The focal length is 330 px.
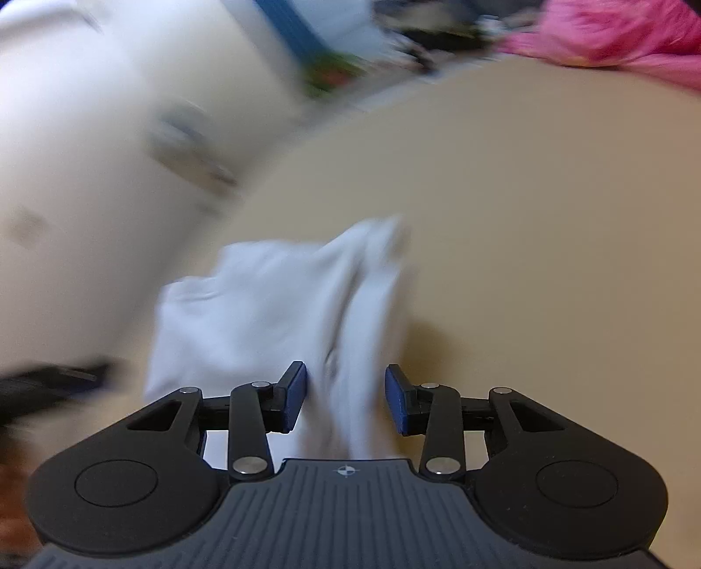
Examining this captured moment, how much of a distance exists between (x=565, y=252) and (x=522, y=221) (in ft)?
0.23

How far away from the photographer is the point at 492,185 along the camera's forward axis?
1.252 feet

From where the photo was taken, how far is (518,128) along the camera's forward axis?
46.4 cm

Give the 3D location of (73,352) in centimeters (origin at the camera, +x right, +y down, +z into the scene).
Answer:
(-121.8, 26.7, 105.0)

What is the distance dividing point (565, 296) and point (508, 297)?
0.05 meters

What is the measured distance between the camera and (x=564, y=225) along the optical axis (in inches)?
10.84

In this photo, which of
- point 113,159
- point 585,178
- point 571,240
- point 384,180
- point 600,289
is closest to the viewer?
point 600,289

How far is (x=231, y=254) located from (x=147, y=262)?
1.62m

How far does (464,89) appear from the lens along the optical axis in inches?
30.66

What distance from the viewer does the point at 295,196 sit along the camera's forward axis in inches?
28.01

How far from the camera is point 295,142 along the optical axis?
124.2cm

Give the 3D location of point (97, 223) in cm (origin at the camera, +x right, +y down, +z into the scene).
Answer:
(-125.6, -34.0, 125.6)

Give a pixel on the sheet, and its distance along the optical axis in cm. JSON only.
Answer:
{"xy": [547, 262], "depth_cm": 25.8}

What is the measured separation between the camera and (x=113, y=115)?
1339 mm

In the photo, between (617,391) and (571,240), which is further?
(571,240)

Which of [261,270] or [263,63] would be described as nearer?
[261,270]

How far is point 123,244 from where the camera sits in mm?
1390

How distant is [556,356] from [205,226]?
2.09m
